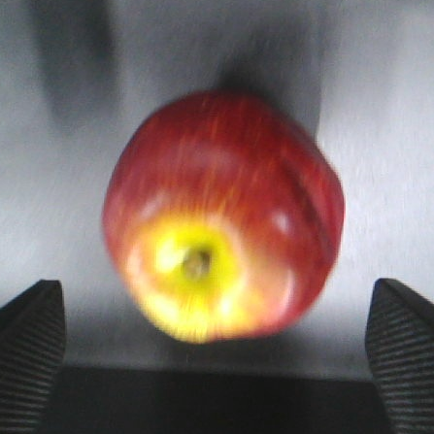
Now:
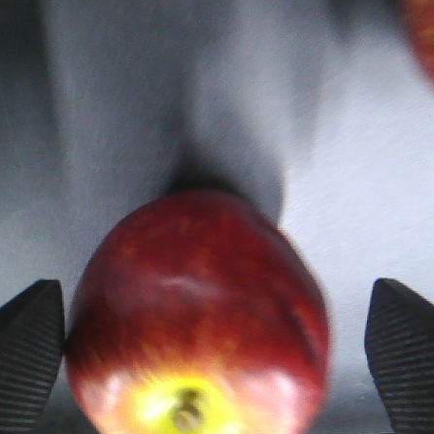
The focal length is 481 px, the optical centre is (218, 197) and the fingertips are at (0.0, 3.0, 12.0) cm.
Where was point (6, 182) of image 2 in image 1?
[71, 102]
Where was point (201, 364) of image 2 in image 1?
[206, 210]
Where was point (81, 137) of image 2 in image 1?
[132, 53]
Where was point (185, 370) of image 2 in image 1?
[193, 214]
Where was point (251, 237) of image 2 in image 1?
[265, 116]
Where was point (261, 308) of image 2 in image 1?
[264, 166]
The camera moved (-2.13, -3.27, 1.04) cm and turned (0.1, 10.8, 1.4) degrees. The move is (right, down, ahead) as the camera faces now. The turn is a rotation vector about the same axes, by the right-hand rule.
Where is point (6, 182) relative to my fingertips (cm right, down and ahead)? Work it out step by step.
In image 1: (71, 102)
Lens distortion: small
With the camera's turn undone = (71, 102) rotated by (-0.1, -10.8, -1.4) degrees = (-38, 100)
Parallax in y = 100 - 182 = -82 px
Pixels from centre = 100 - 197 = -97 px
Depth = (focal length · move down - pixels from centre · move ahead) / parallax = (481 · (-3.27) - (-97) · 1.04) / (-82) = (-1572.87 - (-100.88)) / (-82) = -1471.99 / (-82) = 18.0 cm
Right of the camera = (x - centre x) · depth / focal length = (6 - 218) · 18.0 / 481 = -7.9 cm
Down from the camera = (y - centre y) · depth / focal length = (182 - 197) · 18.0 / 481 = -0.6 cm
Offset = (right, down, depth) - fingertips = (-7.9, -0.6, 18.0) - (0.0, 3.0, 12.0) = (-7.9, -3.6, 6.0) cm
Would the fingertips close on that exact spot? no
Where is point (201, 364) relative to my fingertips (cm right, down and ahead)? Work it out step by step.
In image 1: (206, 210)
Lens distortion: small
With the camera's turn undone = (206, 210) rotated by (-0.1, -10.8, -1.4) degrees = (114, 213)
Parallax in y = 213 - 364 = -151 px
Pixels from centre = 213 - 197 = 16 px
Depth = (focal length · move down - pixels from centre · move ahead) / parallax = (481 · (-3.27) - 16 · 1.04) / (-151) = (-1572.87 - 16.64) / (-151) = -1589.51 / (-151) = 10.5 cm
Right of the camera = (x - centre x) · depth / focal length = (201 - 218) · 10.5 / 481 = -0.4 cm
Down from the camera = (y - centre y) · depth / focal length = (364 - 197) · 10.5 / 481 = 3.6 cm
Offset = (right, down, depth) - fingertips = (-0.4, 3.6, 10.5) - (0.0, 3.0, 12.0) = (-0.4, 0.6, -1.5) cm
Would the fingertips close on that exact spot? yes
